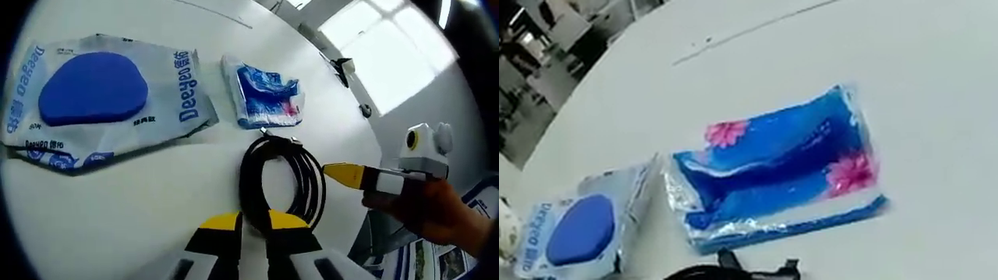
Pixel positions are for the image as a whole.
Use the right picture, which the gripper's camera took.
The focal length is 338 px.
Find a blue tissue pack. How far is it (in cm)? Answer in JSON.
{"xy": [773, 172], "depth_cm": 21.0}
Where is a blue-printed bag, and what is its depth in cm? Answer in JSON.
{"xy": [578, 236], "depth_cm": 28.2}
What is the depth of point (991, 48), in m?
0.205
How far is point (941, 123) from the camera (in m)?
0.188
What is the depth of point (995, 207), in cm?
14.1
